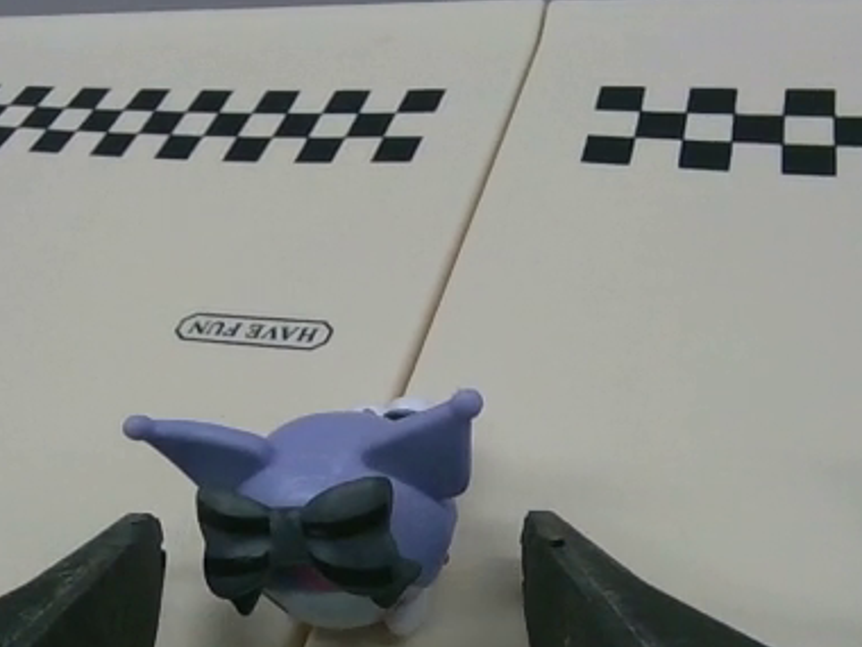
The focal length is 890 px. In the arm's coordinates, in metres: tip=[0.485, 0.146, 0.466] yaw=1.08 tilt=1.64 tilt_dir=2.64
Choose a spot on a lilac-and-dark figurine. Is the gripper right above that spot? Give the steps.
Lilac-and-dark figurine: at (327, 514)
Spot straight below the gripper: (339, 535)
Offset right in the picture ~ 0.004 m
Offset up in the picture ~ -0.015 m (as if seen from straight overhead; perspective puts the point's pixel above the landing spot)
Picture right, in the arm's axes = (cos(yaw), sin(yaw)) = (cos(1.08), sin(1.08)) = (0.471, 0.882)
Picture up, in the arm's axes = (-sin(yaw), cos(yaw)) = (-0.882, 0.471)
Move = offset right * picture right + offset up * picture up = 0.004 * (0.471, 0.882) + (-0.015) * (-0.882, 0.471) = (0.015, -0.004) m
New position = tip + move = (0.485, 0.146) + (0.015, -0.004) = (0.500, 0.142) m
Length of the move = sqrt(0.015**2 + (-0.004)**2) = 0.016 m
Lined up (within 0.02 m)? 0.016 < 0.02, so yes
